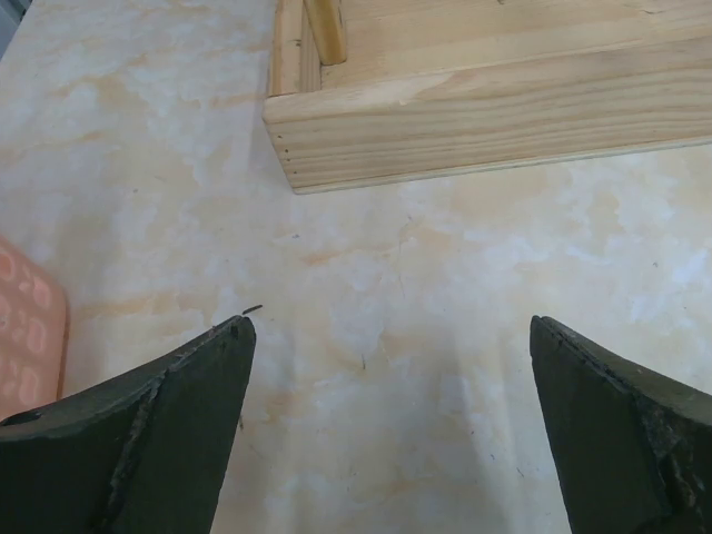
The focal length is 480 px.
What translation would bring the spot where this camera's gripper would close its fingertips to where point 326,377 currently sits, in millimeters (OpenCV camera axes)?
(-23, 28, 58)

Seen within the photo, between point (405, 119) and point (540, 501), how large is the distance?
0.544 feet

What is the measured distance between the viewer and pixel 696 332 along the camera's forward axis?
0.188 metres

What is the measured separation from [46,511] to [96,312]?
199 millimetres

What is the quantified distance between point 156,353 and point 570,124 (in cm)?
22.1

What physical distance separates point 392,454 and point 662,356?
0.381 feet

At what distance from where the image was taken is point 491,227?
0.230 meters

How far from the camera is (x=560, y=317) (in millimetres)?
201

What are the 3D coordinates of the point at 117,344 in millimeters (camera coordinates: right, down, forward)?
(-111, 36, 232)

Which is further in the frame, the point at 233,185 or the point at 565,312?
the point at 233,185

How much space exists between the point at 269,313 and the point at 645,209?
0.608ft

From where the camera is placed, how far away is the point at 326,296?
0.226 meters

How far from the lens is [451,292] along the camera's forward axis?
21.6cm

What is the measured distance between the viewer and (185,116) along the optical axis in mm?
307

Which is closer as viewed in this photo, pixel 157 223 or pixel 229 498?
pixel 229 498

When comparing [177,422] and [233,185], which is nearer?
[177,422]

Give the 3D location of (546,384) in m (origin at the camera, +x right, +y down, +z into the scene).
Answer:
(0.052, 0.032, 0.128)

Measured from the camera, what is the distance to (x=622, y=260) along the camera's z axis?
0.209 metres

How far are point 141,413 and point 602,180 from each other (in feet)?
0.750

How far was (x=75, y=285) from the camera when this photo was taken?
0.254 m

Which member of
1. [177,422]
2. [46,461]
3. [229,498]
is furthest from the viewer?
[229,498]

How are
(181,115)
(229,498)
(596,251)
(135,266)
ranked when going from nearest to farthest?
(229,498), (596,251), (135,266), (181,115)

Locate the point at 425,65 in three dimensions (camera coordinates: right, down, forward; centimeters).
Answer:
(4.3, -12.3, 29.1)

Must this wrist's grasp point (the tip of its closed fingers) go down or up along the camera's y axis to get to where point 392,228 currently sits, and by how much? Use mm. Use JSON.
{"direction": "up", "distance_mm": 38}

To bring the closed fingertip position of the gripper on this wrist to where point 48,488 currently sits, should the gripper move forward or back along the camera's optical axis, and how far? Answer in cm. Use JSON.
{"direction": "back", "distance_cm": 8.5}

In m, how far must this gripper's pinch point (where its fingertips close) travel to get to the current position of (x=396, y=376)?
0.059

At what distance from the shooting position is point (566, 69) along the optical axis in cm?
20.3
